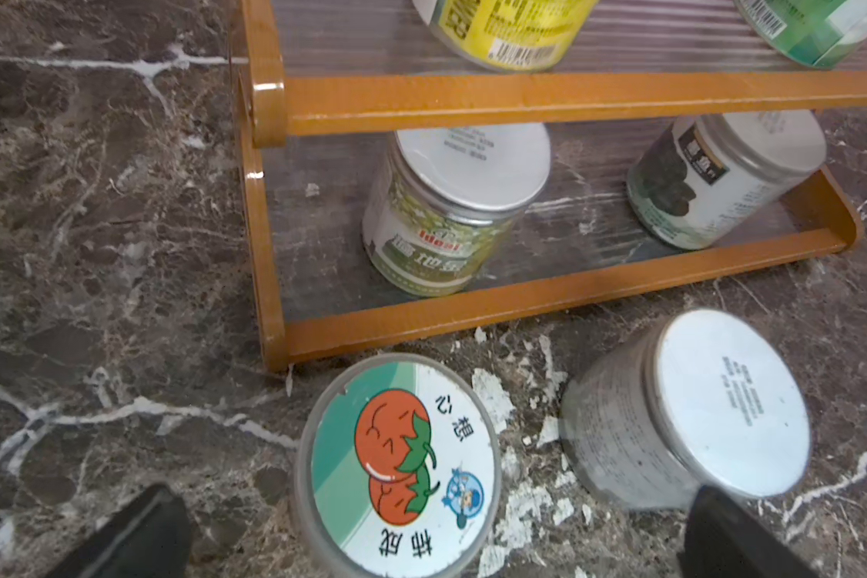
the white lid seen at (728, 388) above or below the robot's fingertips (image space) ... Above
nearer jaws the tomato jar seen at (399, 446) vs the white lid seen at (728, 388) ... The tomato jar
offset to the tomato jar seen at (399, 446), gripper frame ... Left: 0.5 inches; down: 3.2 inches; forward: 3.3 inches
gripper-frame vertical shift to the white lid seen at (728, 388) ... Down: 3.6 inches
